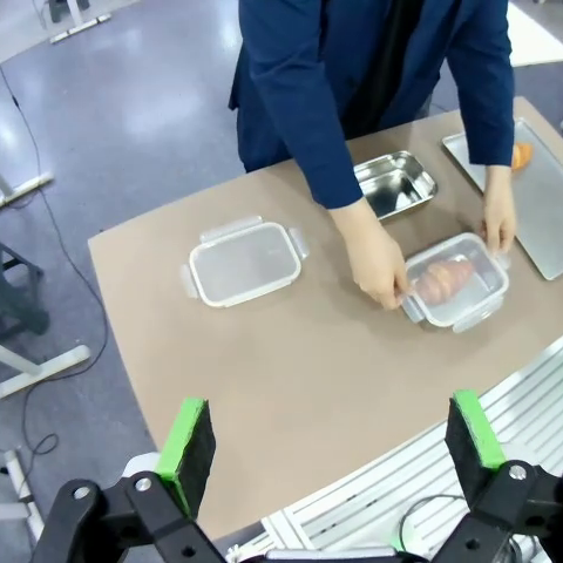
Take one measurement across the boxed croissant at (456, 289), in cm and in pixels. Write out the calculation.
Physical size ≈ 16.1 cm
Edges: (435, 245), (474, 324)
Size in pixels = √((474 - 435)² + (324 - 245)²) = 88 px
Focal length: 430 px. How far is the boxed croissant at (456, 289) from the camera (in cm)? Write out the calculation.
Distance from the camera = focal length · physical size / size in pixels = 430 · 16.1 / 88 = 78.7 cm
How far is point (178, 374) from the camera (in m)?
0.668
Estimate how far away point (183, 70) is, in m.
2.216
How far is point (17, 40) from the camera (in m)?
2.170
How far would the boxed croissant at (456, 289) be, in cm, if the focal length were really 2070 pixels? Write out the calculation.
Distance from the camera = focal length · physical size / size in pixels = 2070 · 16.1 / 88 = 378.7 cm
